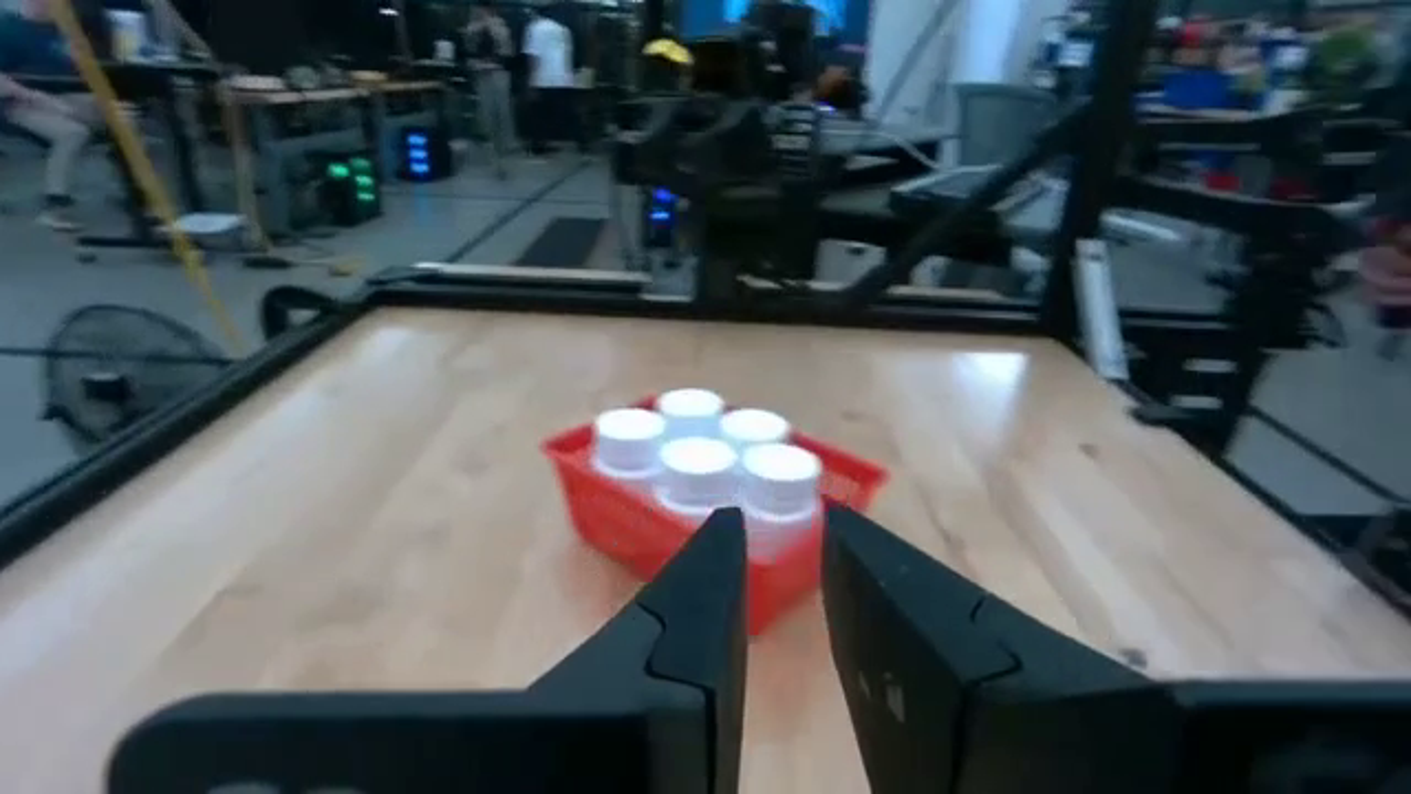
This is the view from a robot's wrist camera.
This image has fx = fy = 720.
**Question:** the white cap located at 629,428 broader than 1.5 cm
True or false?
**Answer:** True.

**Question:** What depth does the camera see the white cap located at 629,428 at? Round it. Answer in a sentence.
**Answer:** The distance between the camera and the white cap located at 629,428 comes out to 37 cm.

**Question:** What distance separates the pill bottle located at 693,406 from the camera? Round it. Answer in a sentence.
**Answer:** By my estimate, the pill bottle located at 693,406 is 39 cm from the camera.

